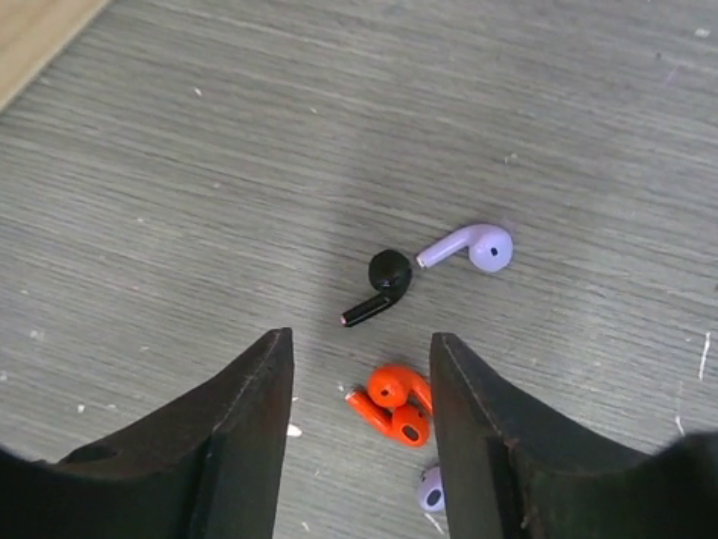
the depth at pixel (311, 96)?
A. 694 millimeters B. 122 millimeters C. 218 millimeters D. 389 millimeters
C.
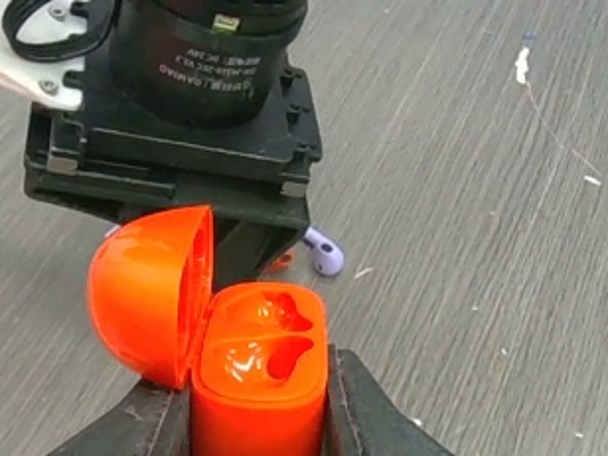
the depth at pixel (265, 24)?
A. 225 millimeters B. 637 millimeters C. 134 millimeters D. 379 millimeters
A.
